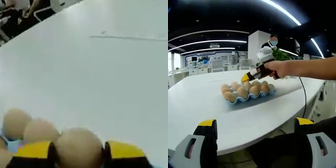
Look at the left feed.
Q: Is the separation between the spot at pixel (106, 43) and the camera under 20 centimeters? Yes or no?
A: No.
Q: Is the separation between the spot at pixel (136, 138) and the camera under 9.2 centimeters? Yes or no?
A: No.
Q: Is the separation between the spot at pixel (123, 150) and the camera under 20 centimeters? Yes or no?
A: Yes.
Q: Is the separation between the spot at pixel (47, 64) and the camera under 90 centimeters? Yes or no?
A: Yes.
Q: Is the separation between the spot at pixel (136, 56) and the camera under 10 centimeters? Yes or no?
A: No.
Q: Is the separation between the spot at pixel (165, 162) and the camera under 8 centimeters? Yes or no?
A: No.
